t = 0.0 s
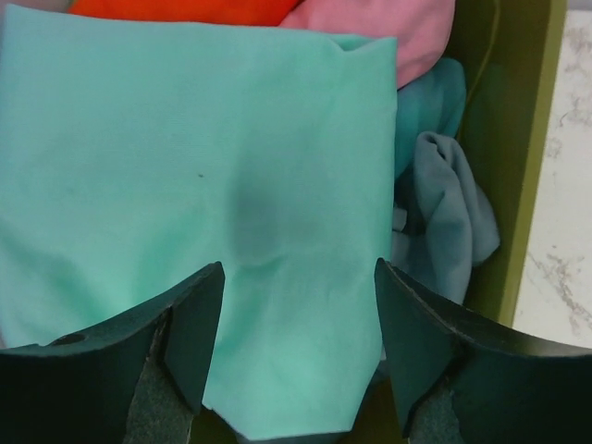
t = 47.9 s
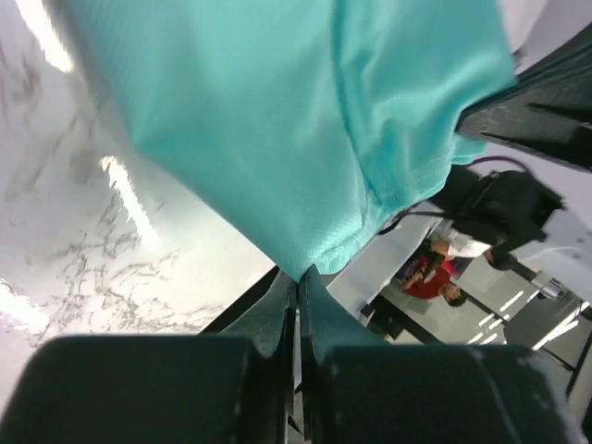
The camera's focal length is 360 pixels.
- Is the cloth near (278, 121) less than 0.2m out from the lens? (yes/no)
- Yes.
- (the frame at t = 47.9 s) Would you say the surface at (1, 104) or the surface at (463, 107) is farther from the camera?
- The surface at (463, 107).
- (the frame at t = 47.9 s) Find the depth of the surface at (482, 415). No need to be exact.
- 0.03m.
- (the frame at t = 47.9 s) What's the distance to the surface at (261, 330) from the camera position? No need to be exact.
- 0.08m.
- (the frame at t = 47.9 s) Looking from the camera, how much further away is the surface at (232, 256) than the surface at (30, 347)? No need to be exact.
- 0.08m.
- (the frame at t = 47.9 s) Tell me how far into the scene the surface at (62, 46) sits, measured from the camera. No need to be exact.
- 0.09m.
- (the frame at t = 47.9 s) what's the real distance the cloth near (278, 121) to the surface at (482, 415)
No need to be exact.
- 0.14m.
